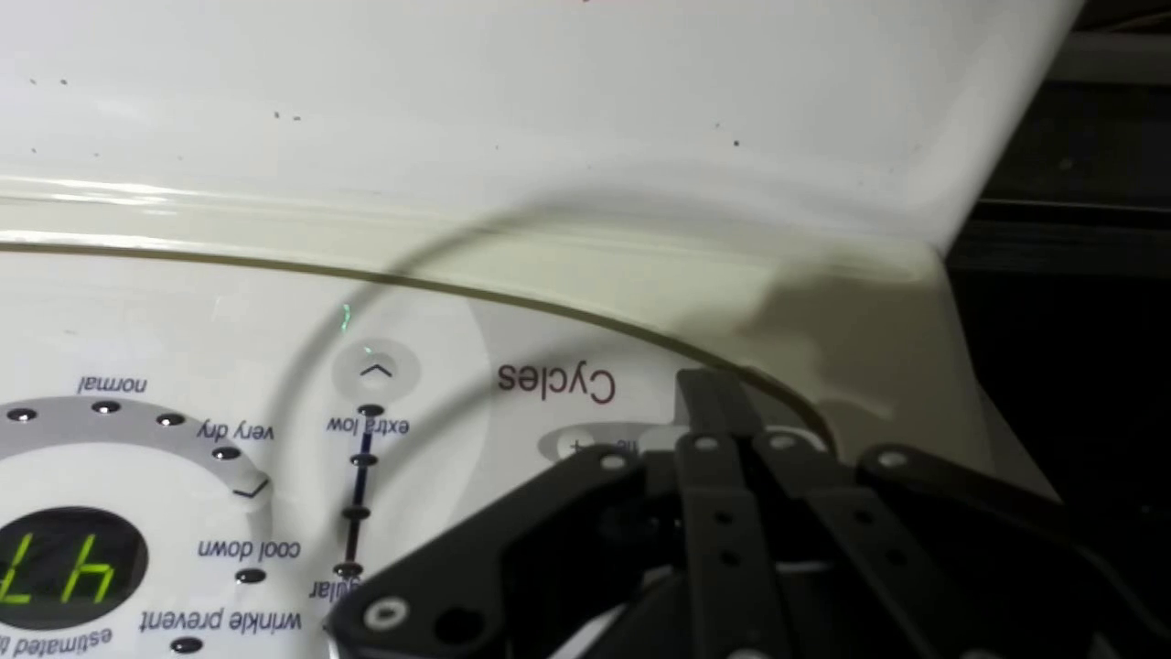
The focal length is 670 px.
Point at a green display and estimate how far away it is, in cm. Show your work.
Pixel: (70, 547)
Endpoints: (73, 507), (73, 624)
Apparent size = 624 - 507 = 117 px
True size ≈ 2.5 cm
Depth = focal length × true size / apparent size = 670 × 2.5 / 117 = 14.3 cm
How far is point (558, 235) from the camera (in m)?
0.200
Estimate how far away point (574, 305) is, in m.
0.187
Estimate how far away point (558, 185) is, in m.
0.196
